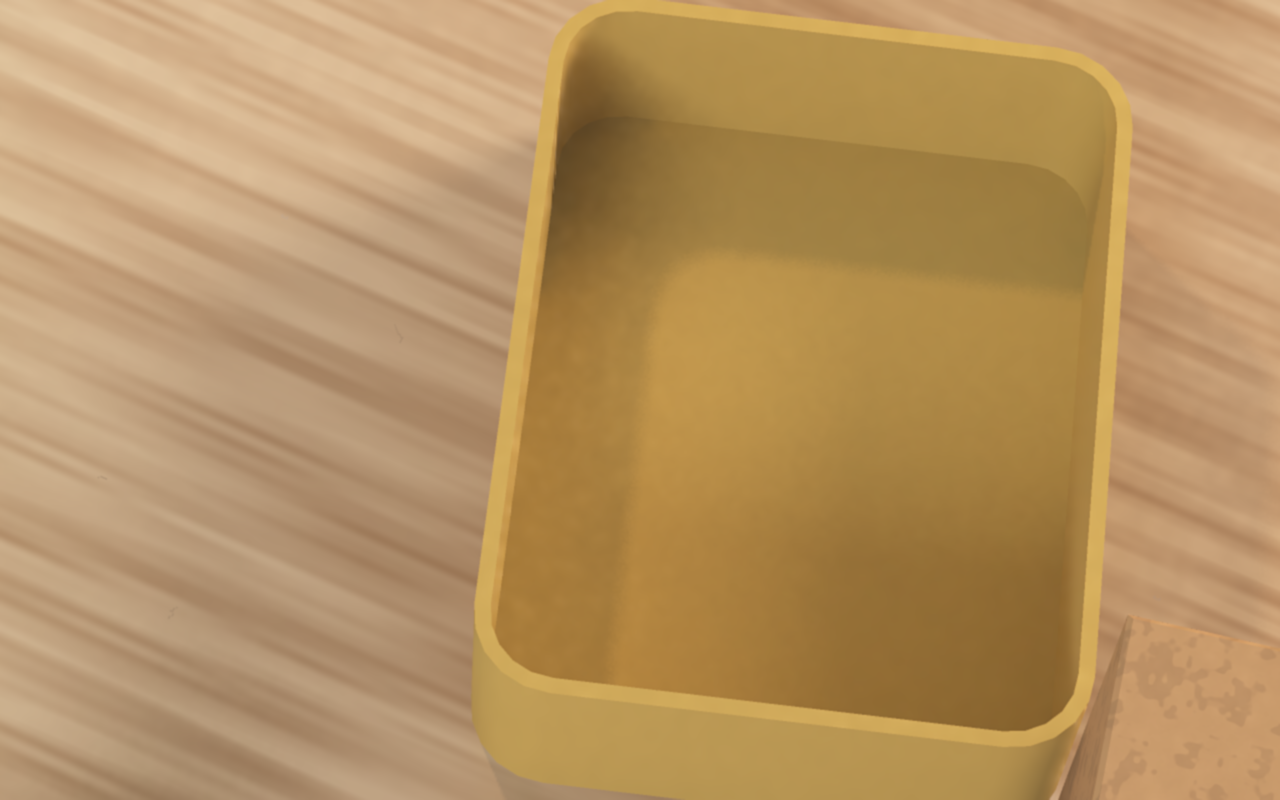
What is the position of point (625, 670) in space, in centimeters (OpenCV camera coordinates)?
(-0.2, 4.1, 67.1)

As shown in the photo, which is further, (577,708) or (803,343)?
(803,343)

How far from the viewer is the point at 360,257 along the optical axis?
0.702 metres

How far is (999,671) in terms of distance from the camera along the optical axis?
674mm

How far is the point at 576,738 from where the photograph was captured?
2.125 ft

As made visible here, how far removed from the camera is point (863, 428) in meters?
0.690

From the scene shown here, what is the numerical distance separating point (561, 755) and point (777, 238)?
0.323ft

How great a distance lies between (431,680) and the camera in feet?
2.204

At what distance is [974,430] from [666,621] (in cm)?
5.9

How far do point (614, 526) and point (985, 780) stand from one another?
2.93 inches

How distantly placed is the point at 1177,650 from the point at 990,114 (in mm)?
130

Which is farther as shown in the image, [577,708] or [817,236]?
[817,236]

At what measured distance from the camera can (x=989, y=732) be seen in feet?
2.078

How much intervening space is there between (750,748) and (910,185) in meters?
0.111

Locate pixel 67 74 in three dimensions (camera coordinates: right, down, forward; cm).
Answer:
(-9.2, -5.3, 71.4)

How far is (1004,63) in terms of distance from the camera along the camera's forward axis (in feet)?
2.246

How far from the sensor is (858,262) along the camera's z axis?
70.3cm

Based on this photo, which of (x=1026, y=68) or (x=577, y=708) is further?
(x=1026, y=68)

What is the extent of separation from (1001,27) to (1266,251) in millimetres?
58

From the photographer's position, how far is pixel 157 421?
68.8 cm

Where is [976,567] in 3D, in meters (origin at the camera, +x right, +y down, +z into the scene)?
(0.052, 0.026, 0.681)
